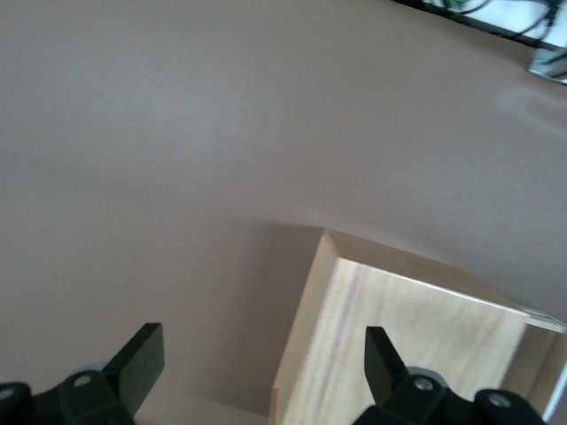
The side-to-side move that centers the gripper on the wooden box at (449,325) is 22 centimetres to the right.
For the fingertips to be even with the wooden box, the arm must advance 27 centimetres.
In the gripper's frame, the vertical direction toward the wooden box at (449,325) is down.
